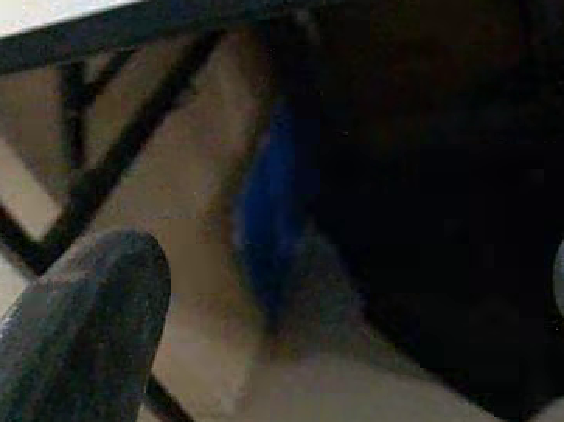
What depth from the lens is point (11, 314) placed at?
0.237 feet

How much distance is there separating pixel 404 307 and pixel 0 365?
0.802 metres

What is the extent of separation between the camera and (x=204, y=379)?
928 mm

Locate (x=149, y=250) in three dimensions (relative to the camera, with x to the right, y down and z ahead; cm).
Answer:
(-1.9, 0.6, 9.4)

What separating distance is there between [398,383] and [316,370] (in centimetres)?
13.1

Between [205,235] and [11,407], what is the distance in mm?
868

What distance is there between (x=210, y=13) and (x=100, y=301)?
23.9 cm

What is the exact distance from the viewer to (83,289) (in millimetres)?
75

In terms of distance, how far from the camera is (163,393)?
2.724 feet

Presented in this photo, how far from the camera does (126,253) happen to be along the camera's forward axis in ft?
0.284

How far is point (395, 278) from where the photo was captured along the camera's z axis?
84.5 cm

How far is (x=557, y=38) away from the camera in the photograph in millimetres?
837

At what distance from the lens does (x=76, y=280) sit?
0.252 feet

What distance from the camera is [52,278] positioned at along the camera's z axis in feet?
0.255

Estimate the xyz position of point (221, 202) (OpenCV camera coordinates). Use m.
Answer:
(-0.090, -0.013, 0.955)

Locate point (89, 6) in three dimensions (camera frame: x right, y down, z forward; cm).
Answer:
(-10.0, -10.6, 33.3)

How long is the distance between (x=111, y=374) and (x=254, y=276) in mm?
953
